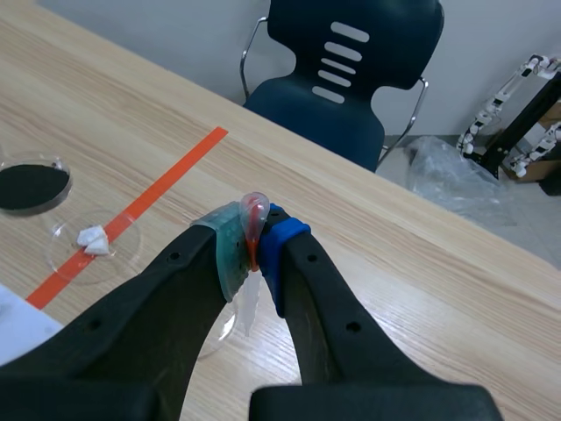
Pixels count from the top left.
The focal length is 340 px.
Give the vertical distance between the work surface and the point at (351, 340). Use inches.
11.6
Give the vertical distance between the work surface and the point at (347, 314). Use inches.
11.4
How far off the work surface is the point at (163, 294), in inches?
11.0
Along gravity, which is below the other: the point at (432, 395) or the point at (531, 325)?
point at (531, 325)
